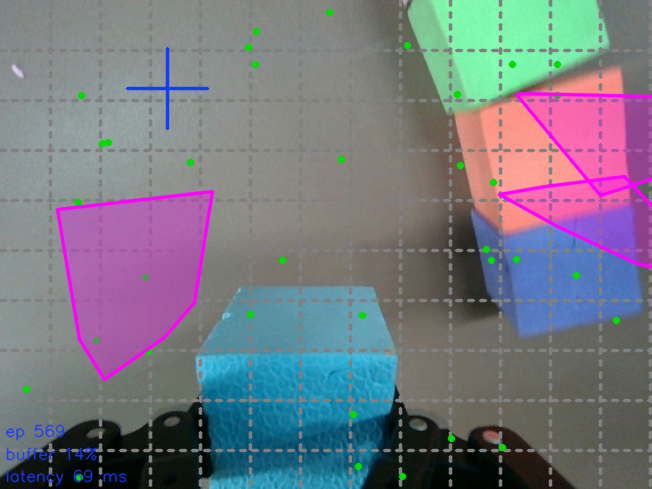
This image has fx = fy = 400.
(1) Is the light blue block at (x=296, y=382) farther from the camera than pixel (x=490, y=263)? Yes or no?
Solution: no
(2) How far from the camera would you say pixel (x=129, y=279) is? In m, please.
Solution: Somewhere near 0.288 m.
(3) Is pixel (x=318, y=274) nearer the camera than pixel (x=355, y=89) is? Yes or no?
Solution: no
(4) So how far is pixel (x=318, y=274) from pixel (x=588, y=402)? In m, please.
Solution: I'd say 0.217 m.
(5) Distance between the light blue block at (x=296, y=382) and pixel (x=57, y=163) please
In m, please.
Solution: Around 0.250 m.
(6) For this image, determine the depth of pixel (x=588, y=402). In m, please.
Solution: Looks like 0.284 m.
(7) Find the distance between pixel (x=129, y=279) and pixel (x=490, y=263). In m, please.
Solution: roughly 0.249 m
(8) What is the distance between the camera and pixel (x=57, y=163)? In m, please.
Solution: Depth: 0.264 m.
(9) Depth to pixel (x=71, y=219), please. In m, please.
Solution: Roughly 0.277 m from the viewpoint.
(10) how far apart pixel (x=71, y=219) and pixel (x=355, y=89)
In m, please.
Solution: 0.215 m
